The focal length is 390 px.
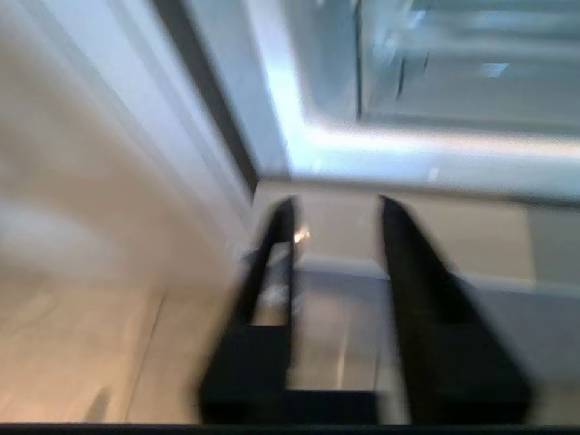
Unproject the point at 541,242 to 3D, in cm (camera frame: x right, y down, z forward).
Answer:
(17.1, 1.7, 25.4)

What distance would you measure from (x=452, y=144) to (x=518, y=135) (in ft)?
0.131

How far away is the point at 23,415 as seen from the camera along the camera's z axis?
102.3 cm

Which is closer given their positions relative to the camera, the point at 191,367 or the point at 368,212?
the point at 368,212

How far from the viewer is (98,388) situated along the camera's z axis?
1.028 meters

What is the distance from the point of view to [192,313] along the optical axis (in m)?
1.066

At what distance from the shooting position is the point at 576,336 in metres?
0.309

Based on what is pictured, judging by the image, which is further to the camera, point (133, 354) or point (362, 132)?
point (133, 354)

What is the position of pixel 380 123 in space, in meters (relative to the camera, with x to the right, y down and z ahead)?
(0.058, -0.060, 0.247)

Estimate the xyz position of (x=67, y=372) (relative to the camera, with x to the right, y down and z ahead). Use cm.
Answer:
(-59.3, 41.5, 105.6)

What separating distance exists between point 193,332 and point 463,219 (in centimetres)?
91.8

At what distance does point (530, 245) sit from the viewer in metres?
0.255

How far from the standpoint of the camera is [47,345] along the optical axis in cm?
109.5

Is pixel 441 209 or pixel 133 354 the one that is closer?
pixel 441 209

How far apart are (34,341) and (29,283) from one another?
17.9 cm

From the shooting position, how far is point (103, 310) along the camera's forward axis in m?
1.113

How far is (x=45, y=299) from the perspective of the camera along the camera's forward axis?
1153mm

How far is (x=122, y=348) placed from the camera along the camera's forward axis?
3.481 ft

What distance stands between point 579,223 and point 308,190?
190 millimetres

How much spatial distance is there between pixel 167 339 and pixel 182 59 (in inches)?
37.24

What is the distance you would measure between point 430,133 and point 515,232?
0.093 m
